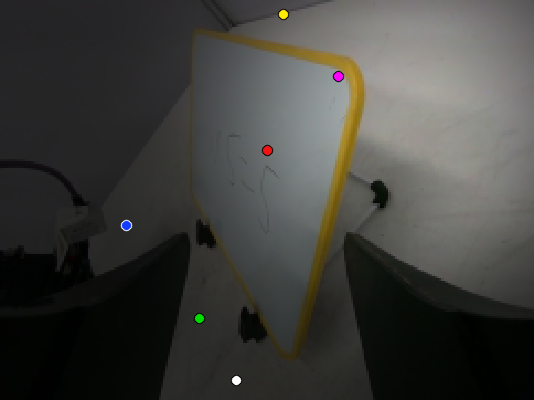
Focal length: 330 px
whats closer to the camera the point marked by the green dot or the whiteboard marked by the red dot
the whiteboard marked by the red dot
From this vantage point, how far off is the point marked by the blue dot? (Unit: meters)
0.619 m
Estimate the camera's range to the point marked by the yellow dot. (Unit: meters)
0.637 m
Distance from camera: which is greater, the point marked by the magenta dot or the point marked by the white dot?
the point marked by the white dot
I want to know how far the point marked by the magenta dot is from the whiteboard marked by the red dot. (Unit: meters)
0.088 m
